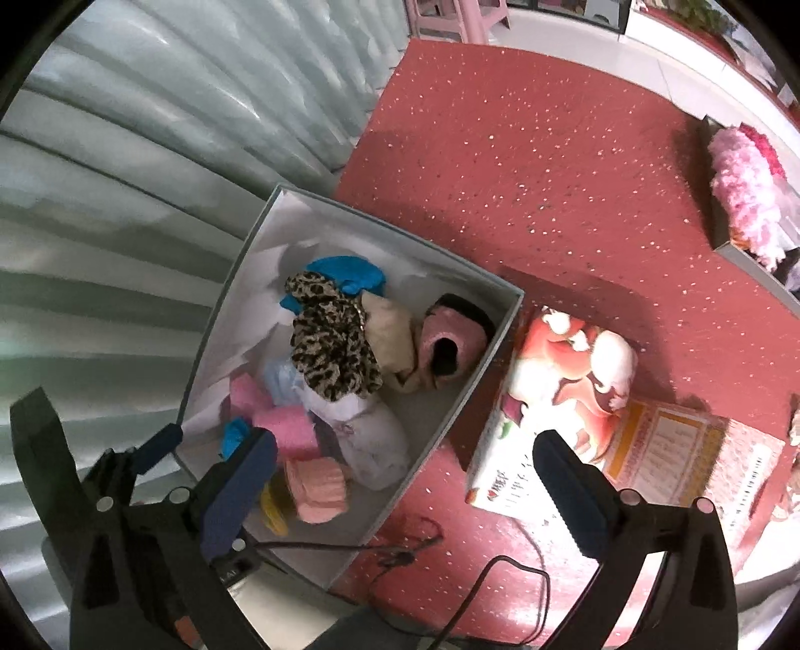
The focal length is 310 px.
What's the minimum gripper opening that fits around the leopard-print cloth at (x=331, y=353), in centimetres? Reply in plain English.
The leopard-print cloth at (x=331, y=353) is approximately 5.9 cm in width.

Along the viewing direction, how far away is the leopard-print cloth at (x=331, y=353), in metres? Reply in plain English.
The leopard-print cloth at (x=331, y=353) has a depth from the camera of 0.230 m.

